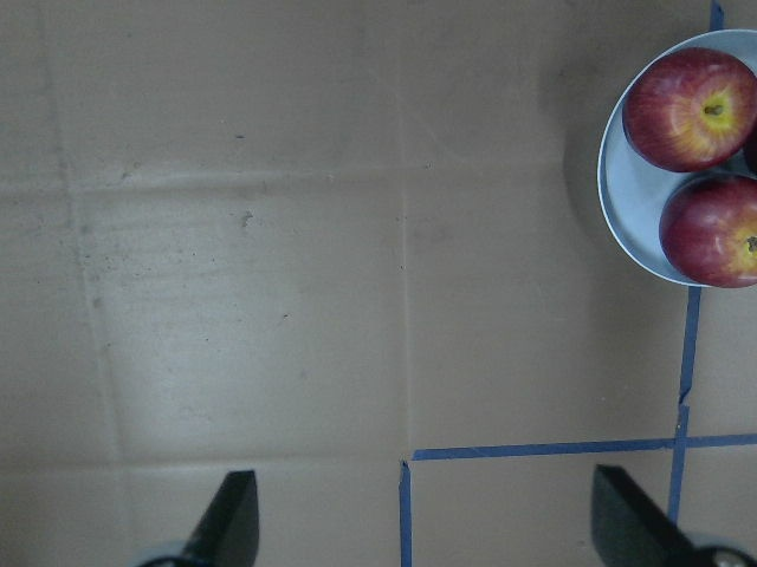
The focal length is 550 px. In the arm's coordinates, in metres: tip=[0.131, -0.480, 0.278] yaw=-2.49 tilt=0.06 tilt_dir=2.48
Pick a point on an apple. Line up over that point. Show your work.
Apple: pixel (690, 109)
Going straight down, the gripper lands at: (393, 302)
Gap right in the picture ≈ 0.181 m
Gap up in the picture ≈ 0.131 m
Picture right, in the arm's axes = (cos(yaw), sin(yaw)) = (cos(-2.49), sin(-2.49)) = (-0.795, -0.606)
Picture up, in the arm's axes = (-sin(yaw), cos(yaw)) = (0.606, -0.795)
Move = gap right × picture right + gap up × picture up = 0.181 × (-0.795, -0.606) + 0.131 × (0.606, -0.795) = (-0.065, -0.214) m
New position = tip + move = (0.131, -0.480) + (-0.065, -0.214) = (0.066, -0.694) m
Length of the move = √((-0.065)² + (-0.214)²) = 0.224 m
Lined up before the move (within 0.02 m)? 0.224 ≥ 0.02, so no
